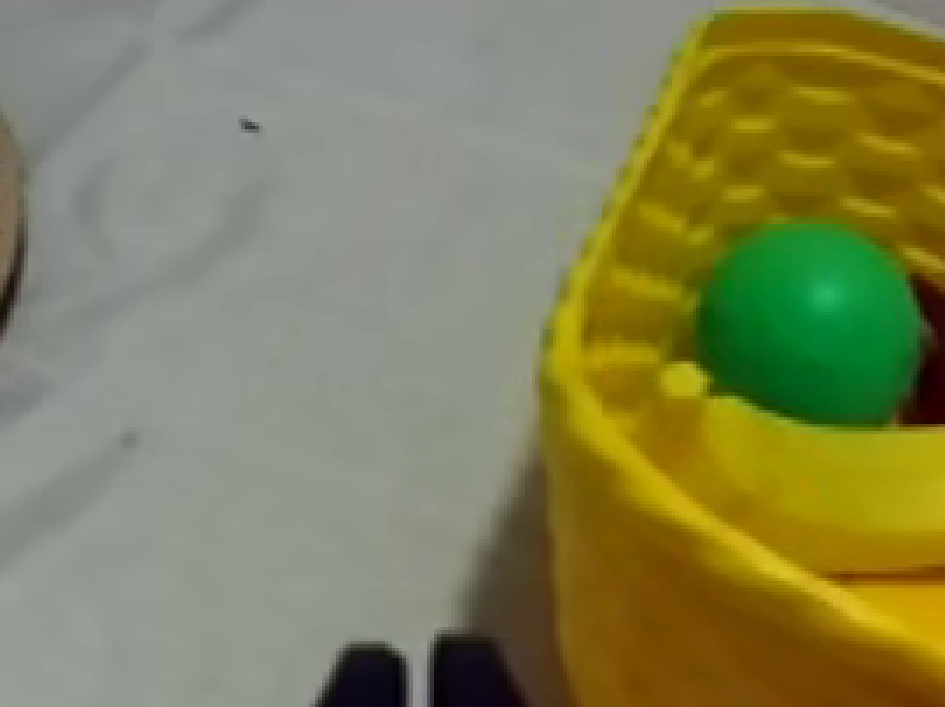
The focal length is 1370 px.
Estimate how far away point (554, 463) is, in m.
0.26
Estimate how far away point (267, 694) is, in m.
0.31
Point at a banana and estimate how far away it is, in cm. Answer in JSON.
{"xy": [918, 495], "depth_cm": 34.7}
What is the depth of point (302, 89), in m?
0.49
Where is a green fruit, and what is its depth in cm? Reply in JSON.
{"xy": [806, 316], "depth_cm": 36.3}
